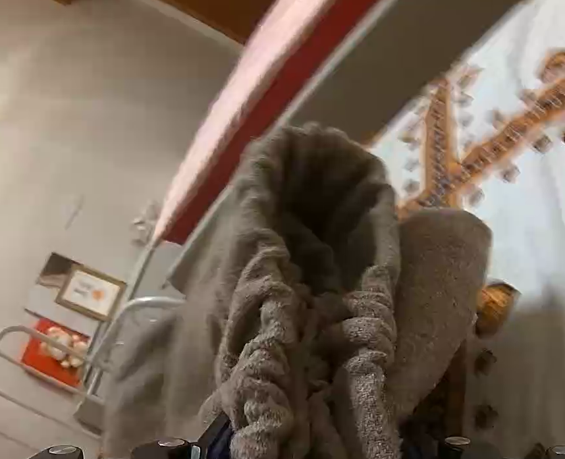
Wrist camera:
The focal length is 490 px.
Give me the range from the camera to the spot at pixel (258, 105).
About 1.00 metres.
What's the range from the camera to the spot at pixel (132, 109)?
Approximately 3.27 metres.
Quick one: depth of the spot at pixel (201, 92)?
Approximately 3.71 metres.
